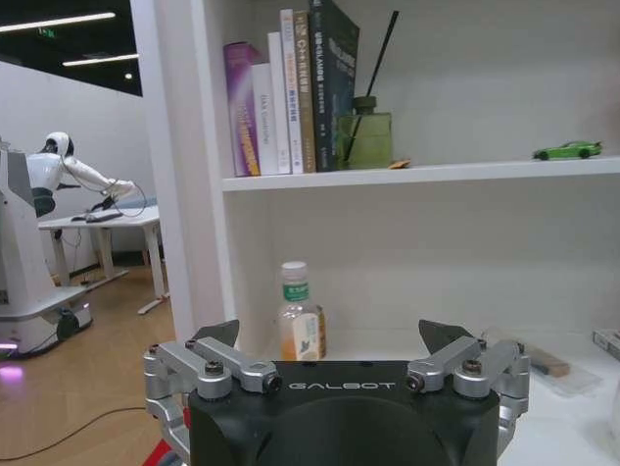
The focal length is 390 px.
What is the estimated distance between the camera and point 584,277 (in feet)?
2.42

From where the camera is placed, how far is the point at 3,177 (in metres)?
2.21

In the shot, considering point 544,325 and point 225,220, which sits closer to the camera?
point 225,220

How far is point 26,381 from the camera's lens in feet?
6.93

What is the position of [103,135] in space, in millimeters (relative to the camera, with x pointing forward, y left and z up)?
(4542, 2443, 1147)

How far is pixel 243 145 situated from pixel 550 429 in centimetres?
58.6

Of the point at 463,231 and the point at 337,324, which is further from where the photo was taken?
the point at 337,324

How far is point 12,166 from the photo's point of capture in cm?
226.8

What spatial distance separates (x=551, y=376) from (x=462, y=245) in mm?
272

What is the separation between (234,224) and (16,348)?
248.8 centimetres

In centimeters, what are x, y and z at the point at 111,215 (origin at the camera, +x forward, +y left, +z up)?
(335.8, 174.1, 15.4)

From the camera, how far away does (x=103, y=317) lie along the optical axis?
296.5cm

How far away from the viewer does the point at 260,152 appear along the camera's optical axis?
0.62 meters

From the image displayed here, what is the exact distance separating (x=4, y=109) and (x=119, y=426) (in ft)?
10.84

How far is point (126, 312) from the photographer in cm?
303.3

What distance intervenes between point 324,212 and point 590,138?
0.50 metres

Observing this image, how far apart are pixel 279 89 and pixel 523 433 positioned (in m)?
0.58

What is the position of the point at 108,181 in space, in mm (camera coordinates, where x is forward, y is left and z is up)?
(2771, 1456, 368)

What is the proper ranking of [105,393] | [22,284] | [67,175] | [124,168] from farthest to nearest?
1. [124,168]
2. [67,175]
3. [22,284]
4. [105,393]

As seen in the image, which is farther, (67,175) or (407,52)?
(67,175)

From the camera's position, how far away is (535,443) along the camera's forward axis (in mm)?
461

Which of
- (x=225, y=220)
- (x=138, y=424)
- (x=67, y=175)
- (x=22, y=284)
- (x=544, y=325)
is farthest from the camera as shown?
(x=67, y=175)

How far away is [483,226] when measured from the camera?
75.2cm
